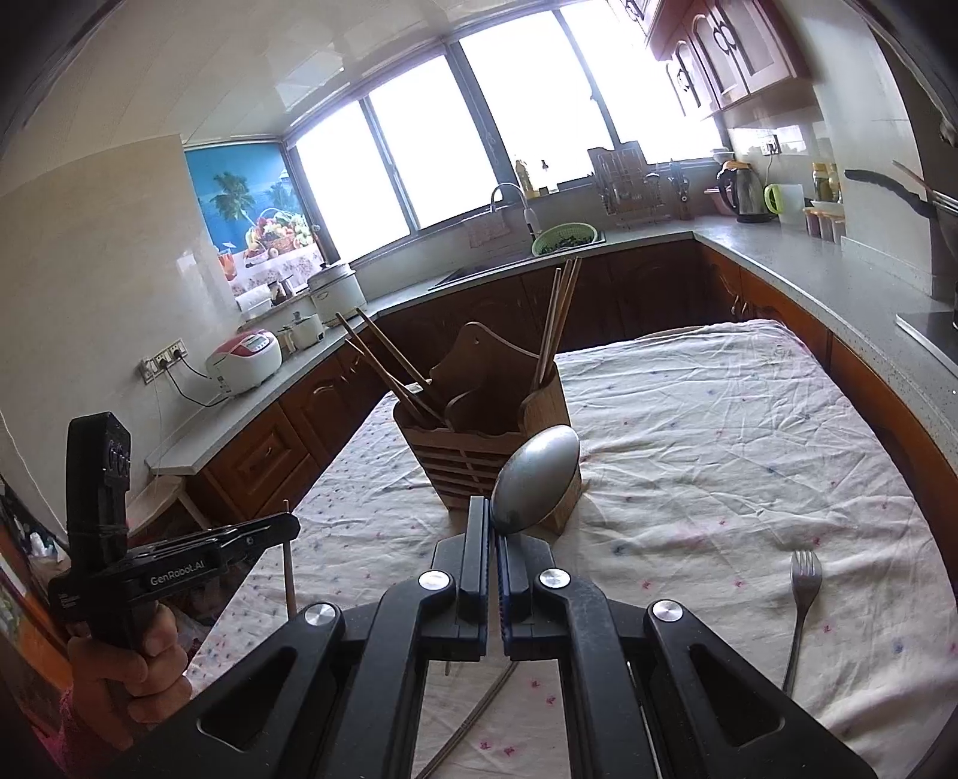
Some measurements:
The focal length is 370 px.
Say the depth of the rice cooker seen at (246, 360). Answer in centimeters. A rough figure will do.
About 115 cm.
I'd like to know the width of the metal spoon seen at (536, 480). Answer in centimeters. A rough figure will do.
About 2 cm.
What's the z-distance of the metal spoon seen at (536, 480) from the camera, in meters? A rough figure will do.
About 0.10 m.
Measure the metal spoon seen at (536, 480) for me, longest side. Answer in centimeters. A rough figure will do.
About 4 cm.
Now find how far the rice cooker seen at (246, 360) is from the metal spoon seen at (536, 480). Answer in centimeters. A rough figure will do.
About 140 cm.
